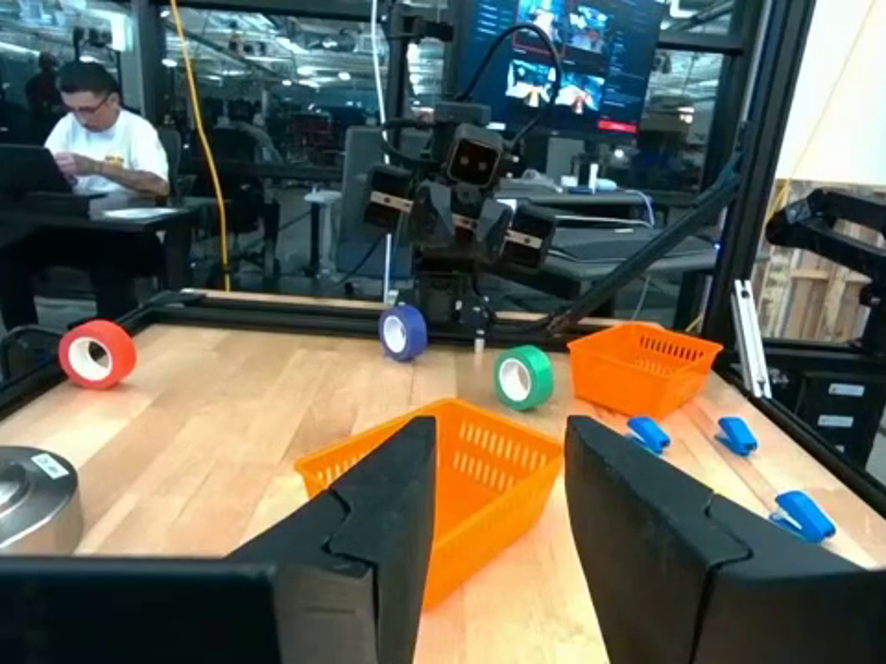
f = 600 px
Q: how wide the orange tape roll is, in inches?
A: 2.7 in
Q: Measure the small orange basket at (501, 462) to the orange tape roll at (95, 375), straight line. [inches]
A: 15.5 in
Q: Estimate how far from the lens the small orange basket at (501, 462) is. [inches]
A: 17.1 in
